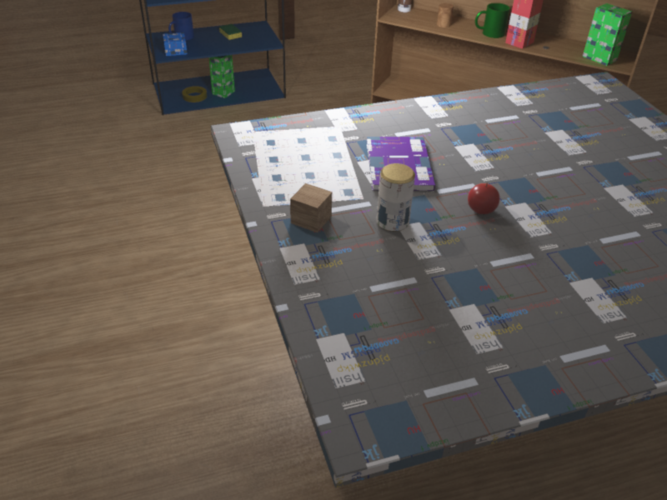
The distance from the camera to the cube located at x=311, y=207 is 1.3 m.
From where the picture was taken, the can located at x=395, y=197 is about 1.3 m away.
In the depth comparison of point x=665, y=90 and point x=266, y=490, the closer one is point x=266, y=490.
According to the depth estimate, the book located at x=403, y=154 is 1.5 m from the camera.
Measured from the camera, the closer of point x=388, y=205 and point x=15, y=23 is point x=388, y=205.
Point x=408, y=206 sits 1.3 m from the camera.
